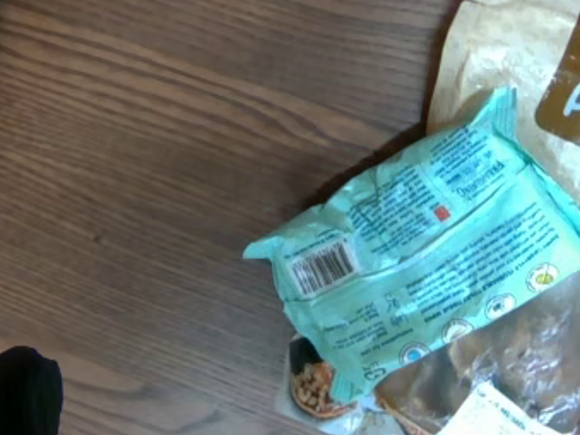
length estimate for the teal packet at column 450, row 232 - 12 centimeters
the teal packet at column 450, row 232_width - 7 centimeters
camera depth of the teal packet at column 450, row 232 - 21 centimeters
